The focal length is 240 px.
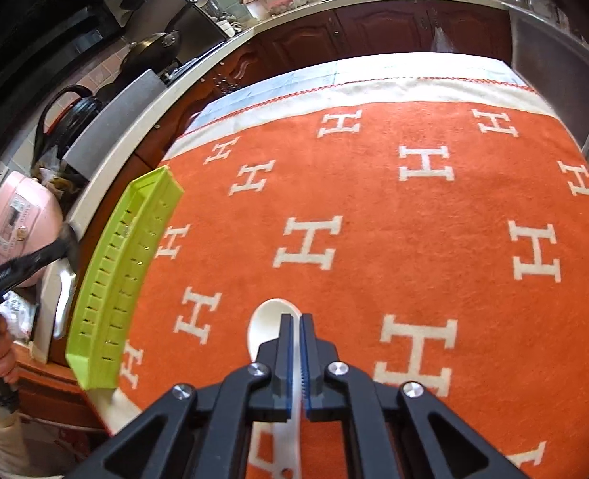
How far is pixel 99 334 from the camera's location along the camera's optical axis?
0.184m

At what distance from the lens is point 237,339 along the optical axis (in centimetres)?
16.4

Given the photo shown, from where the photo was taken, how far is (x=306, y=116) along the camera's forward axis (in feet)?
0.910

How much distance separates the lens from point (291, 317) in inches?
4.47

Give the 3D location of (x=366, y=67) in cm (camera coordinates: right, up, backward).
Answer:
(11.5, 28.4, -31.1)

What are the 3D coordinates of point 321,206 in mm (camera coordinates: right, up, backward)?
(22, 26, -194)

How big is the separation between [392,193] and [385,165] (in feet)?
0.104

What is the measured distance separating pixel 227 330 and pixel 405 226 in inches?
5.96

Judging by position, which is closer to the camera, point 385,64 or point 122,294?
point 122,294

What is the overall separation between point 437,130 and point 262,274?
0.210 meters

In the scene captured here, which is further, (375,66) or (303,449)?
(375,66)

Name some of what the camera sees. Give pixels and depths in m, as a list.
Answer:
- table (373, 70): 0.298 m
- orange blanket (433, 223): 0.148 m
- white spoon (268, 326): 0.140 m

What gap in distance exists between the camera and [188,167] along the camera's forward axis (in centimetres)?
34.5

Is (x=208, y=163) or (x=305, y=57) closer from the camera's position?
(x=208, y=163)

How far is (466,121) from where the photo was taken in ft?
0.584

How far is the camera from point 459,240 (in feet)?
0.438

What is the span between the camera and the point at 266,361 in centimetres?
8.2

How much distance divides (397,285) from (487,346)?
7.1cm
